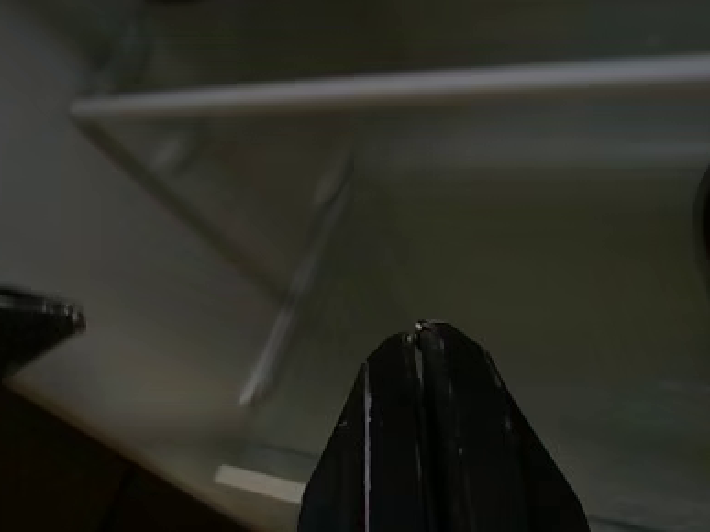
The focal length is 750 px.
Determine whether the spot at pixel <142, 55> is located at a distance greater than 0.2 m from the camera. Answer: Yep.
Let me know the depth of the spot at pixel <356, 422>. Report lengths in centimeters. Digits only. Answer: 8.6
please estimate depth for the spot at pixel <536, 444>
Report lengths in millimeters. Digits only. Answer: 82
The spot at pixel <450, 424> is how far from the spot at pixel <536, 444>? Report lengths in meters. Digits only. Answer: 0.010
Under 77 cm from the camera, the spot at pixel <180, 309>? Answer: Yep.
